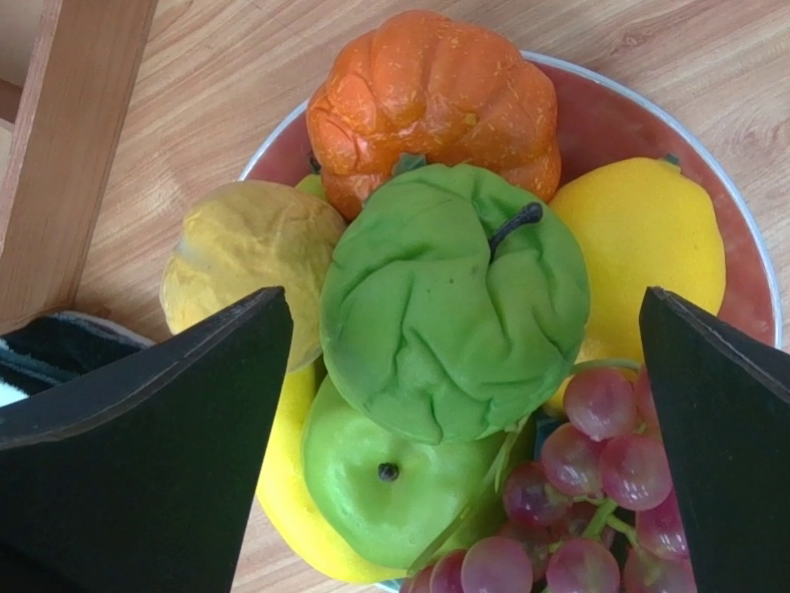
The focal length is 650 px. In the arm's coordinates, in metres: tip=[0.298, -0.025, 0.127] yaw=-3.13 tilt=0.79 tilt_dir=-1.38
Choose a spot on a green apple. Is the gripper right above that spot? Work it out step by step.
Green apple: at (396, 484)
Going straight down, the gripper lands at: (462, 304)
Gap right in the picture ≈ -0.028 m
Gap up in the picture ≈ -0.065 m
Picture right, in the arm's axes = (cos(yaw), sin(yaw)) = (cos(-3.13), sin(-3.13)) = (-1.000, -0.012)
Picture up, in the arm's axes = (-sin(yaw), cos(yaw)) = (0.012, -1.000)
Move = gap right × picture right + gap up × picture up = -0.028 × (-1.000, -0.012) + (-0.065) × (0.012, -1.000) = (0.027, 0.065) m
Target = tip + move = (0.298, -0.025) + (0.027, 0.065) = (0.325, 0.040) m
Distance to move = √(0.027² + 0.065²) = 0.070 m
Lined up (within 0.02 m)? 0.070 ≥ 0.02, so no
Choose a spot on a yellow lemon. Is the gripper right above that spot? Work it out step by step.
Yellow lemon: at (636, 210)
Going straight down, the gripper lands at: (462, 304)
Gap right in the picture ≈ 0.042 m
Gap up in the picture ≈ 0.019 m
Picture right, in the arm's axes = (cos(yaw), sin(yaw)) = (cos(-3.13), sin(-3.13)) = (-1.000, -0.012)
Picture up, in the arm's axes = (-sin(yaw), cos(yaw)) = (0.012, -1.000)
Move = gap right × picture right + gap up × picture up = 0.042 × (-1.000, -0.012) + 0.019 × (0.012, -1.000) = (-0.042, -0.020) m
Target = tip + move = (0.298, -0.025) + (-0.042, -0.020) = (0.256, -0.045) m
Distance to move = √((-0.042)² + (-0.020)²) = 0.047 m
Lined up (within 0.02 m)? 0.047 ≥ 0.02, so no
